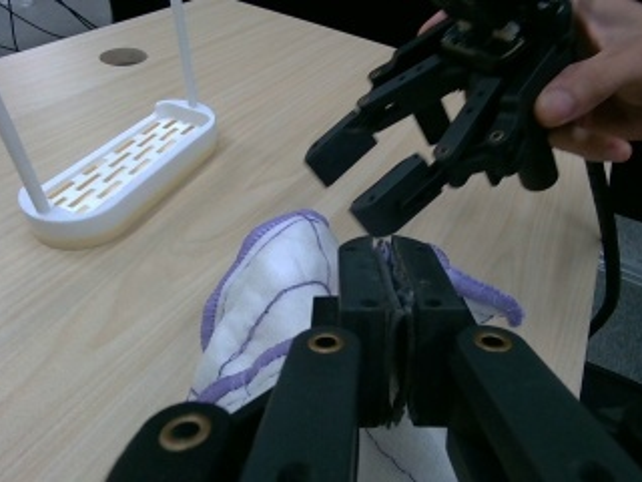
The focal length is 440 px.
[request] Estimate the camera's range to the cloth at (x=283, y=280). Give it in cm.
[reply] Roughly 16.6 centimetres from the viewpoint.
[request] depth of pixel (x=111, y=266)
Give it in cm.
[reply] About 27.7 centimetres from the camera.
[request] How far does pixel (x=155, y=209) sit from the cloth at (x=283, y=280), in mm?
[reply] It's about 187 millimetres.
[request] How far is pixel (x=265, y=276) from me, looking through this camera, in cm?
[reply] Roughly 17.0 centimetres.
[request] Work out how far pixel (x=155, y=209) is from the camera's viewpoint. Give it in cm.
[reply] Its depth is about 31.7 centimetres.
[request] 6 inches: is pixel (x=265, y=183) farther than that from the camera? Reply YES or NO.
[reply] YES
